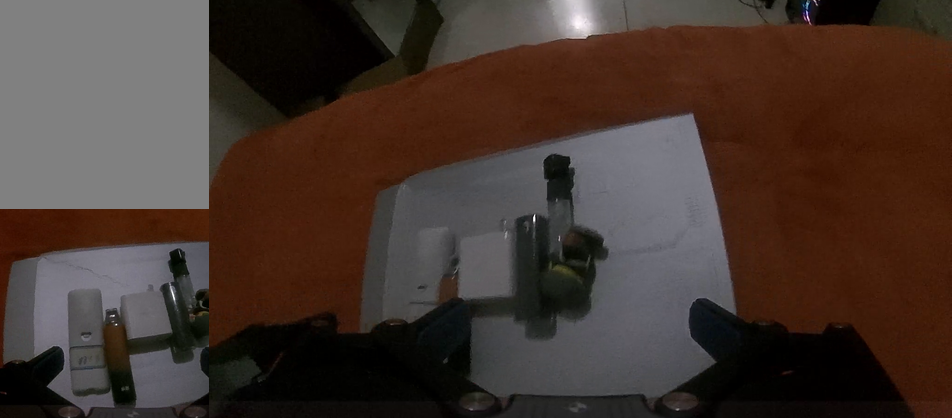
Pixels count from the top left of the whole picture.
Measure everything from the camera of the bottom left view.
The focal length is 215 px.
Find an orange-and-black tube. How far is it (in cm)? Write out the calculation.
Location: (118, 358)
Endpoints: (105, 359), (129, 355)
Apparent size = √((129 - 105)² + (359 - 355)²) = 24 px
True size ≈ 2.9 cm
Distance from the camera = focal length × true size / apparent size = 215 × 2.9 / 24 = 26.0 cm
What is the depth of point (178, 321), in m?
0.263
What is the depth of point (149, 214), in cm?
38.1
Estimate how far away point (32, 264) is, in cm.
30.2
